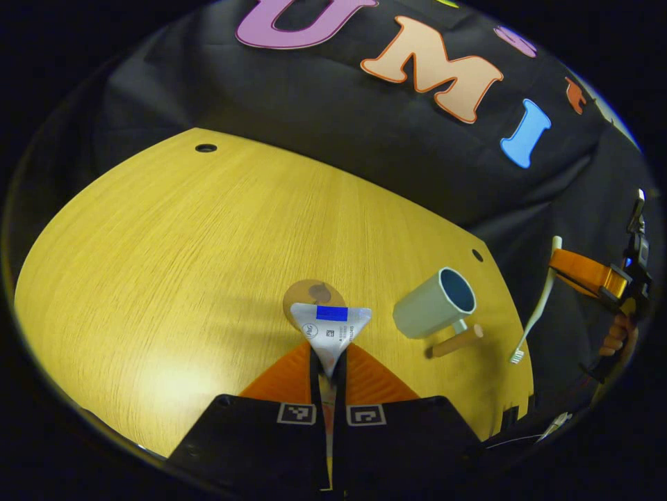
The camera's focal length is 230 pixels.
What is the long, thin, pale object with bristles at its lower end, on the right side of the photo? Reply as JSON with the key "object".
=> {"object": "toothbrush"}
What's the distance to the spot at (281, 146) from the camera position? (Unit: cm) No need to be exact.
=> 54 cm
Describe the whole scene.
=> A wide fisheye view looks down on a wood-grain table in front of a black cloth backdrop with colorful cut-out letters on it. A gripper with orange fingers is at the bottom, with a white triangular packet by its fingers and a pale mug nearby. On the right, another orange gripper holds a toothbrush, with a person's hand close by.
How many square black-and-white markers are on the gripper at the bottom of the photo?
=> Two markers.
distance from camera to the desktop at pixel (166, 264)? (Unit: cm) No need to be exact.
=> 21 cm
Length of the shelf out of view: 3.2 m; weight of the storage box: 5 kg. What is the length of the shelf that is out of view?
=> The shelf out of view is 3.2 m long.
